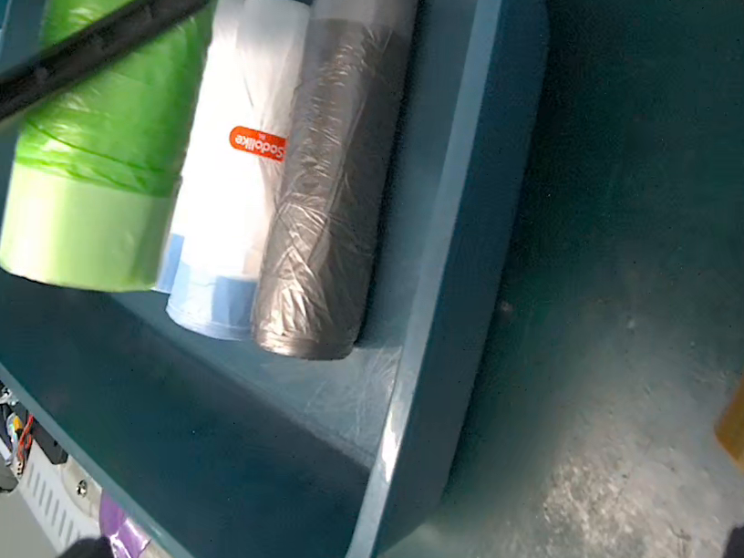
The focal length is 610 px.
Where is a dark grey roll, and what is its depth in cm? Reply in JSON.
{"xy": [315, 273], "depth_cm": 24.1}
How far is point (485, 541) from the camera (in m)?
0.23
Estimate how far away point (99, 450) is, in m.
0.27
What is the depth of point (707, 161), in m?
0.20
